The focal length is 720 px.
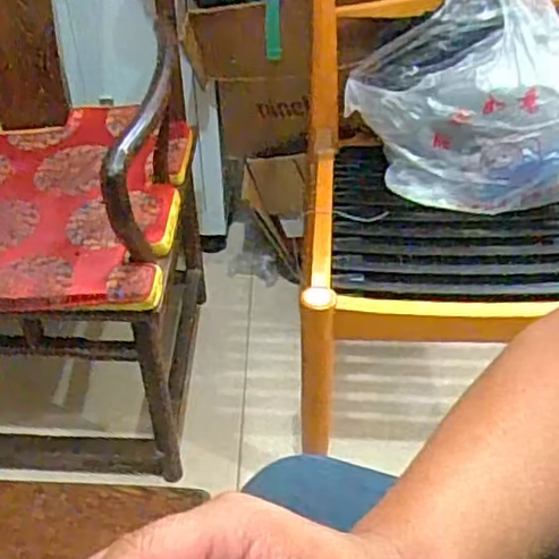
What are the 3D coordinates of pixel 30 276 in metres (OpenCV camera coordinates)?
(-0.338, -0.004, 0.946)

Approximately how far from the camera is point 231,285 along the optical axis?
5.195ft

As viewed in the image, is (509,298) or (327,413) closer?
(509,298)

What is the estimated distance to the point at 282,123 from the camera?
4.530 ft

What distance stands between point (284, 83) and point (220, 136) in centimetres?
21.7

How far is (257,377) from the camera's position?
1.415 m

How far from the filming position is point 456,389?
141.6cm

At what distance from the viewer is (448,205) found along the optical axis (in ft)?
3.654

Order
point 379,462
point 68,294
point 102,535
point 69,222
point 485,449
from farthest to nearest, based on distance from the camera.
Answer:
1. point 379,462
2. point 69,222
3. point 68,294
4. point 102,535
5. point 485,449

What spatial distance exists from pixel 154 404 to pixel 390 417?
455 millimetres

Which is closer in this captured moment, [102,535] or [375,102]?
[102,535]

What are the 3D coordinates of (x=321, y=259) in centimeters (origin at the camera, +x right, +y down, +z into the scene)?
(6.1, -3.2, 111.4)

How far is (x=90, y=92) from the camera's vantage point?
1.418 m

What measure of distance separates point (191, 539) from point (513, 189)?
3.039ft

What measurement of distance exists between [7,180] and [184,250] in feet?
1.549

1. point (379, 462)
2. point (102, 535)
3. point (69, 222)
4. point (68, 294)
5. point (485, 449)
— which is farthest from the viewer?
point (379, 462)

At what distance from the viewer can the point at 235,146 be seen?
146.4 cm

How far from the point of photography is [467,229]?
3.561 feet

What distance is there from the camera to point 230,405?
1347 millimetres

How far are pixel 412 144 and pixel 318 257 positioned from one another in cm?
22.1

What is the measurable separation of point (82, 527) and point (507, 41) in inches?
35.84

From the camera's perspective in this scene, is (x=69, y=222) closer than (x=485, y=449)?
No

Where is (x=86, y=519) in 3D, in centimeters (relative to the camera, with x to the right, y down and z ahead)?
(-10.9, 13.6, 40.1)
